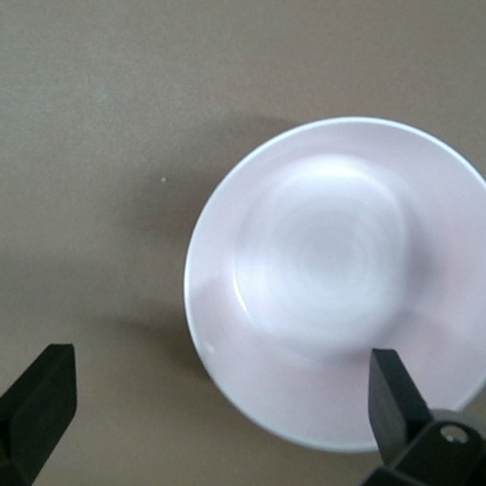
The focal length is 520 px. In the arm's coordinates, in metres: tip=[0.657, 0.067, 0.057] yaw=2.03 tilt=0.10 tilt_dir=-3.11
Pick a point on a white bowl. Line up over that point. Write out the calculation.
White bowl: pixel (352, 238)
Where the gripper would land: (224, 351)
Error right in the image ≈ 0.056 m
Error up in the image ≈ 0.038 m
Image right, in the arm's axes = (cos(yaw), sin(yaw)) = (cos(2.03), sin(2.03)) = (-0.443, 0.896)
Image up, in the arm's axes = (-sin(yaw), cos(yaw)) = (-0.896, -0.443)
Move = error right × image right + error up × image up = 0.056 × (-0.443, 0.896) + 0.038 × (-0.896, -0.443) = (-0.059, 0.033) m
New position = tip + move = (0.657, 0.067) + (-0.059, 0.033) = (0.598, 0.100) m
Length of the move = √((-0.059)² + 0.033²) = 0.068 m
Lined up to begin with (within 0.02 m)? 0.068 ≥ 0.02, so no
